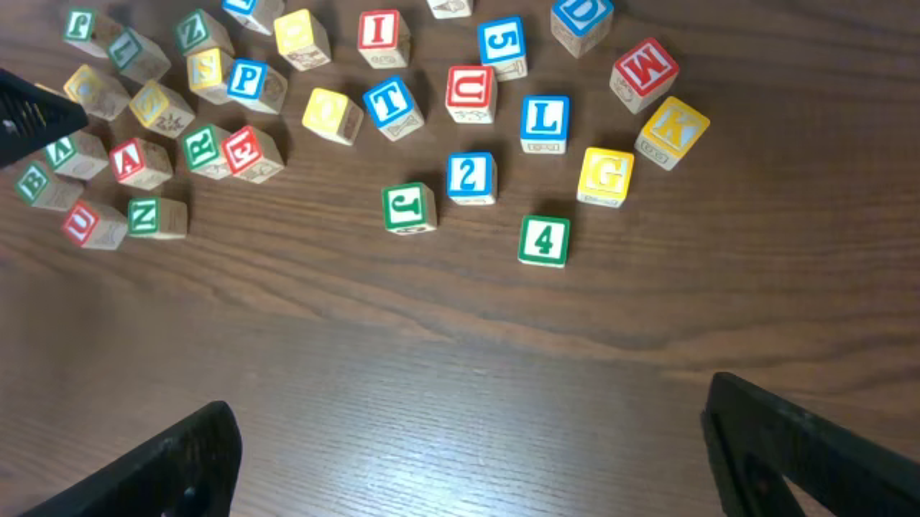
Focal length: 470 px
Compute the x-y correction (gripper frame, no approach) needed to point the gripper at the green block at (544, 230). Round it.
6 cm right, 4 cm down
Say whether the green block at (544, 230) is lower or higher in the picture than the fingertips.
higher
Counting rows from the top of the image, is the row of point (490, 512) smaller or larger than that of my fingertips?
larger
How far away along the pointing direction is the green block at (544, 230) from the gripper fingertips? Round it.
21 cm
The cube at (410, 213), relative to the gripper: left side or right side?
left
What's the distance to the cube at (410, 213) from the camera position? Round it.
32 cm
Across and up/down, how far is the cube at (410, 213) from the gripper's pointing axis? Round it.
3 cm left, 4 cm down
